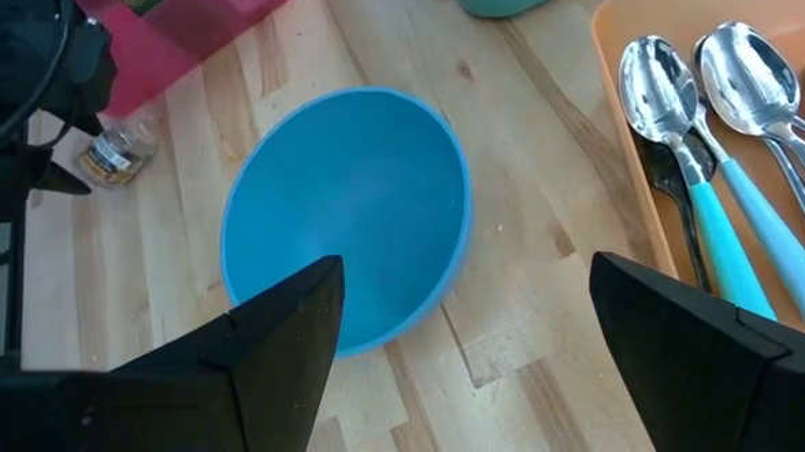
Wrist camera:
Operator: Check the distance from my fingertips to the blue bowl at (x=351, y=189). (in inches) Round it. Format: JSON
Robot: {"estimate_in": 8}
